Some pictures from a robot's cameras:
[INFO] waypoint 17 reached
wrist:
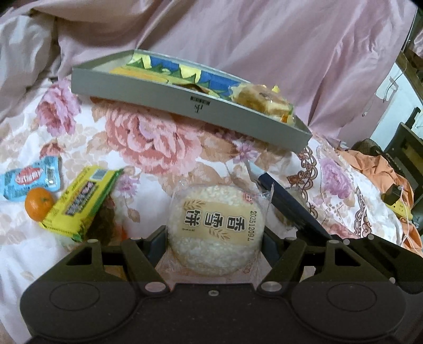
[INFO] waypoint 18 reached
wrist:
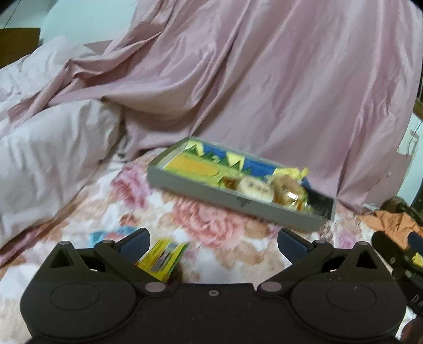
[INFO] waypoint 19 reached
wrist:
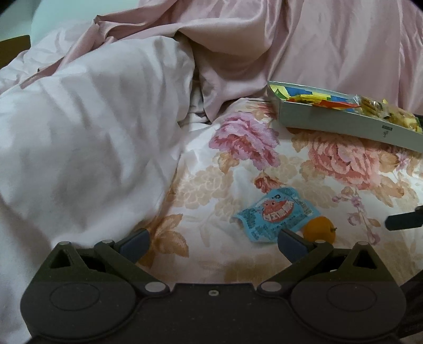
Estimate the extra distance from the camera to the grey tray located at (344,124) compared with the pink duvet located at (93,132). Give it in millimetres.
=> 112 mm.
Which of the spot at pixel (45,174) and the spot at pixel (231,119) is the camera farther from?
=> The spot at pixel (231,119).
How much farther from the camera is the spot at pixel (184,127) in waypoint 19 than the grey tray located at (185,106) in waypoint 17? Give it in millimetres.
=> 124 mm.
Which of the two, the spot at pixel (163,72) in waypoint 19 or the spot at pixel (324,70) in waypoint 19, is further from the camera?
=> The spot at pixel (324,70) in waypoint 19.
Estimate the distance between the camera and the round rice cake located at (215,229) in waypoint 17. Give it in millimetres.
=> 126 mm.
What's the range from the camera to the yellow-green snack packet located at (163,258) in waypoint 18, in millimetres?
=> 282 mm.
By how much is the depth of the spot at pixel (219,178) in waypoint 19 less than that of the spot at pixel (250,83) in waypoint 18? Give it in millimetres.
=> 320 mm.
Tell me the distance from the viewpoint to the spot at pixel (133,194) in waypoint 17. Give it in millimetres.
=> 219 mm.
